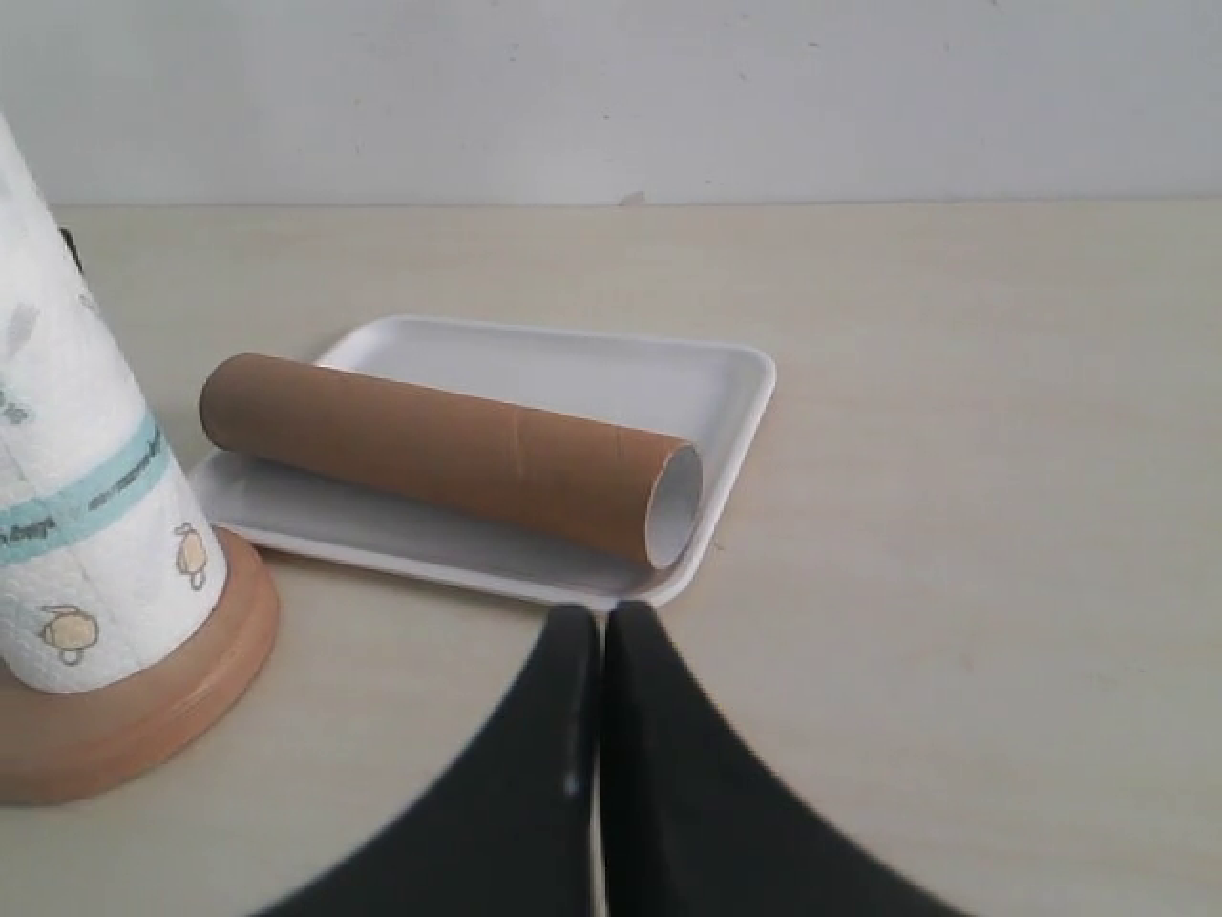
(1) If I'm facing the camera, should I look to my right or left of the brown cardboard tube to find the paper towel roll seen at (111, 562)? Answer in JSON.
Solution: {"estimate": "right"}
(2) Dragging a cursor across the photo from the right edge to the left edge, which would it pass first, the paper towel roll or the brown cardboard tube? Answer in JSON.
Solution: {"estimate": "the brown cardboard tube"}
